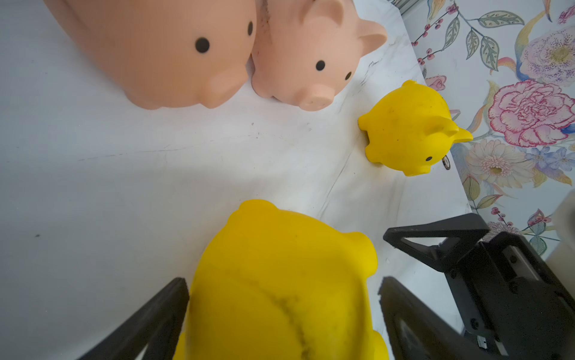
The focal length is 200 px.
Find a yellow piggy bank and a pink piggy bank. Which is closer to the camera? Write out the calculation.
Yellow piggy bank: pixel (410, 126), depth ≈ 24.8 cm
Pink piggy bank: pixel (172, 49), depth ≈ 9.6 cm
Comparison: 9.6 < 24.8
Answer: pink piggy bank
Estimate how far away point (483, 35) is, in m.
0.526
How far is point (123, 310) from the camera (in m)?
0.119
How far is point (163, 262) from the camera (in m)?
0.135
